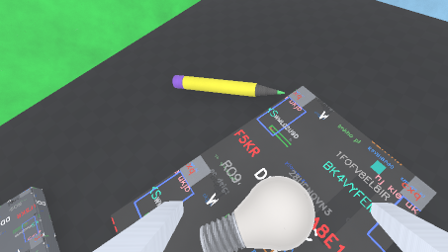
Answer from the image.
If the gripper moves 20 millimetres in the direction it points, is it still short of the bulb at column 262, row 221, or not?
Yes.
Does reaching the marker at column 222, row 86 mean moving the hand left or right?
Looks like left.
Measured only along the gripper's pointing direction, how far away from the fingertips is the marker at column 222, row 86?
Roughly 18.1 centimetres.
